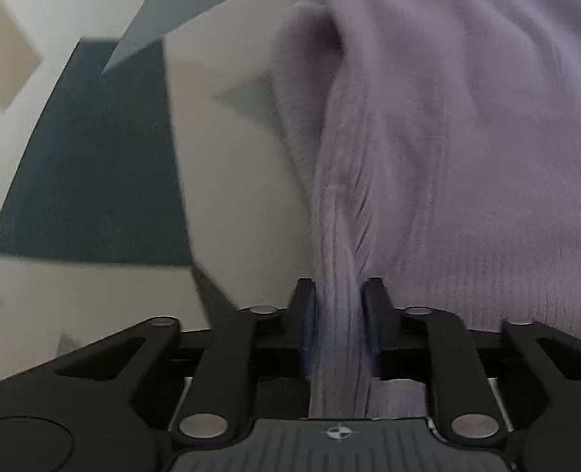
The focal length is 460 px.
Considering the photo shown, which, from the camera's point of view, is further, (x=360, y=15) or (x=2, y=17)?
(x=2, y=17)

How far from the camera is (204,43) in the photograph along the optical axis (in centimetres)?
23.8

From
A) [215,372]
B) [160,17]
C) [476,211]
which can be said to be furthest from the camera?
[160,17]

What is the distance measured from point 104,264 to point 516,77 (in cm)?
20.4

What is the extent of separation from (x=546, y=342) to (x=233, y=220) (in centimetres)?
14.7

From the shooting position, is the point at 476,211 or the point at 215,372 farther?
the point at 476,211

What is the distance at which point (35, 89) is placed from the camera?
22.5 cm

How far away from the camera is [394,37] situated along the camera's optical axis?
0.194 m

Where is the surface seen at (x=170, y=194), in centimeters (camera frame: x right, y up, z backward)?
(-5.5, 1.8, -20.9)

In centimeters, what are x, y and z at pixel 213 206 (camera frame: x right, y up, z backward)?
(-3.4, 1.3, -20.8)

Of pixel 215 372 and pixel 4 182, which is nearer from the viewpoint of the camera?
pixel 215 372

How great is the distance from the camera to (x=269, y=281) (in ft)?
0.650

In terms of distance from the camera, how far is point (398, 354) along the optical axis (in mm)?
97

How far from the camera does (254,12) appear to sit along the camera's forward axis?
247 millimetres

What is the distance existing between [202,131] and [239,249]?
0.062 metres

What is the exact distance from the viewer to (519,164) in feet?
0.564

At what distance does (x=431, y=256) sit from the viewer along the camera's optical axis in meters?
0.156

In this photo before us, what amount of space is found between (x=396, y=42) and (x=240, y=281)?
0.126m

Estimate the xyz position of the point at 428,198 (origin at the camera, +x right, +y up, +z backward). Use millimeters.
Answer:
(50, 13, -165)

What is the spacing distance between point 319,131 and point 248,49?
0.247ft

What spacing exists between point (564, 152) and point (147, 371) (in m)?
0.178

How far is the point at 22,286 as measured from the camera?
7.51 inches

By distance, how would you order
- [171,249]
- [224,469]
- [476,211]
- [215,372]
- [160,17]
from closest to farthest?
[224,469]
[215,372]
[476,211]
[171,249]
[160,17]
